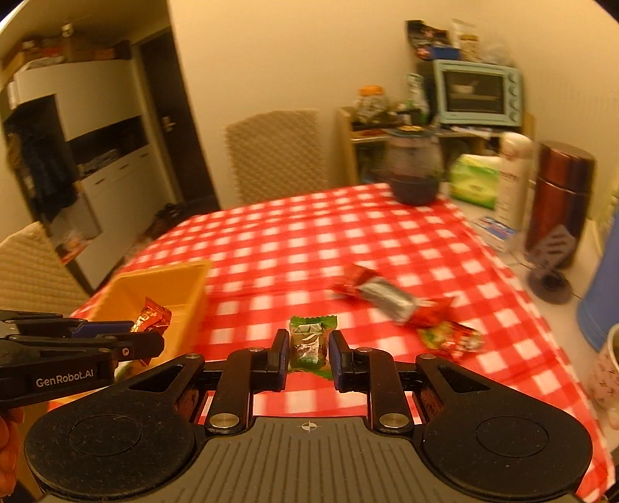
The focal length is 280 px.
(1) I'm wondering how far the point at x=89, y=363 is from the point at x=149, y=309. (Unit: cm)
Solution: They're about 9.5 centimeters apart.
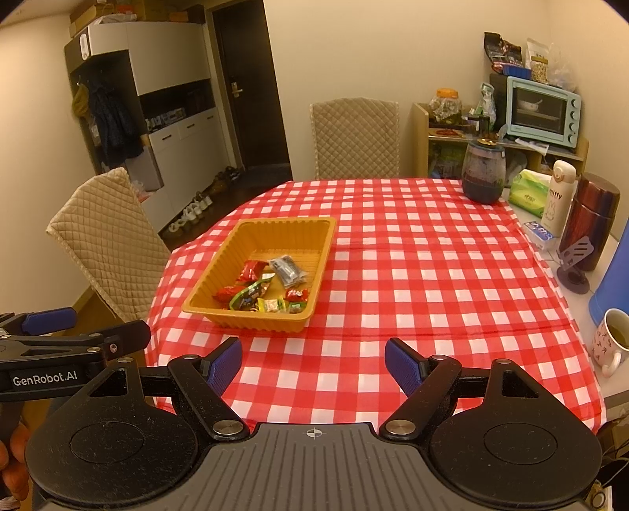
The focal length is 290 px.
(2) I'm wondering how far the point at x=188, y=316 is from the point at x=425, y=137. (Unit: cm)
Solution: They're about 115.1 centimeters apart.
